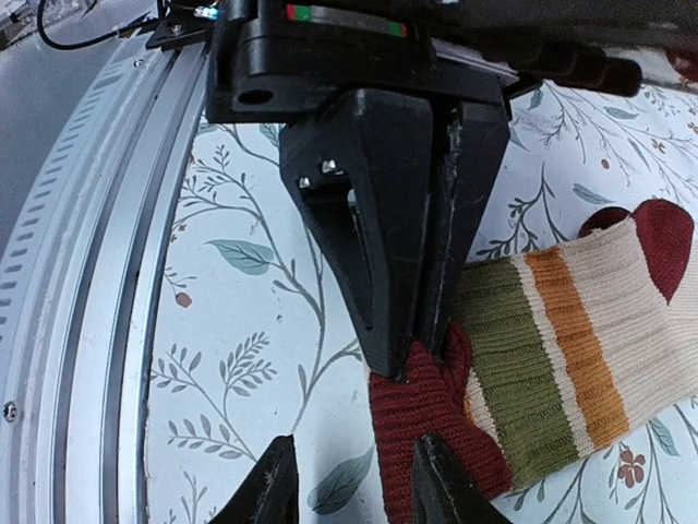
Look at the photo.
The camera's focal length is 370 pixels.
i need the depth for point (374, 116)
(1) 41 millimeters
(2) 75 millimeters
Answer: (2) 75 millimeters
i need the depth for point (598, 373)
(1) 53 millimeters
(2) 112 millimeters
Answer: (2) 112 millimeters
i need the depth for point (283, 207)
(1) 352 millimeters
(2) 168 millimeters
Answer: (2) 168 millimeters
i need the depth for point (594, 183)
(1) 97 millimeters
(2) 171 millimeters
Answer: (2) 171 millimeters
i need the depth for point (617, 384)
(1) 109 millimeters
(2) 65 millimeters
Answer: (1) 109 millimeters
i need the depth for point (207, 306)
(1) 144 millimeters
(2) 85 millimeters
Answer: (1) 144 millimeters
